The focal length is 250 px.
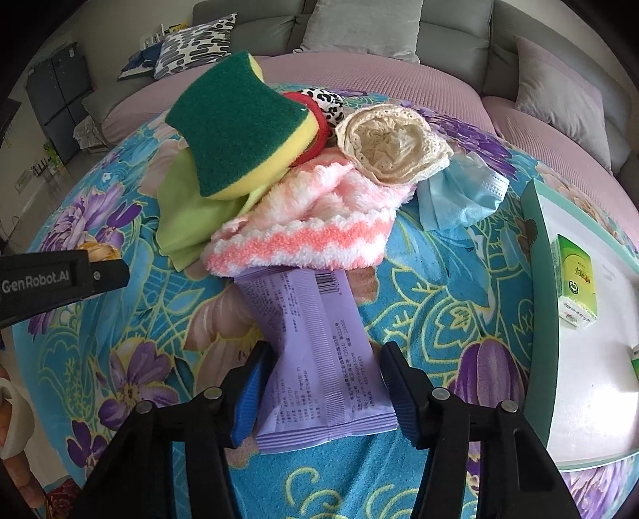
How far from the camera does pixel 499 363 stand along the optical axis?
0.109 meters

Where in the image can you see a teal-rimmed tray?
[538,279]

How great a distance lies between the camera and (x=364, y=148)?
150 mm

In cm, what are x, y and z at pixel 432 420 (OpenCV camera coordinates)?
(3.6, 4.5, 6.6)

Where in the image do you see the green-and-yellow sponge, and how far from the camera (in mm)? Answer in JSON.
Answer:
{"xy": [236, 132], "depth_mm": 108}

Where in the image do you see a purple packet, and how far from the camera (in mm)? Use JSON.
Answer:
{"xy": [315, 351], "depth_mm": 105}

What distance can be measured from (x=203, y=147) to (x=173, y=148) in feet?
0.540

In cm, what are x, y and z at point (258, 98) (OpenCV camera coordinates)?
(-3.5, -10.0, 10.3)

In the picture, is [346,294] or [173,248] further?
[173,248]

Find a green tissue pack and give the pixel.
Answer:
[575, 288]

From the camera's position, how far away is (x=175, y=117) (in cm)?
11.3

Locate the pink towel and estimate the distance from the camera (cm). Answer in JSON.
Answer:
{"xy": [303, 223], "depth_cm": 12.2}

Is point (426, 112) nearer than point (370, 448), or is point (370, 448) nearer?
point (370, 448)

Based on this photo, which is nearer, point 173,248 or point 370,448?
point 370,448

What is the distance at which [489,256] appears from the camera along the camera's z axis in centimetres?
14.1

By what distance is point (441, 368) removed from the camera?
11.2cm

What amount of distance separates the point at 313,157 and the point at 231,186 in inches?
2.82

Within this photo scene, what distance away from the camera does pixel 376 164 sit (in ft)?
0.470

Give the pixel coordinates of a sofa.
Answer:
(455,41)

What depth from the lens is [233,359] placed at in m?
0.115

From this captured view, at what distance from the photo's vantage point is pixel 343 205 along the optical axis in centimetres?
13.1

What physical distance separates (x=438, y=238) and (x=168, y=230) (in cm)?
18.7

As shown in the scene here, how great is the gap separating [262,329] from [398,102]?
35.1 centimetres
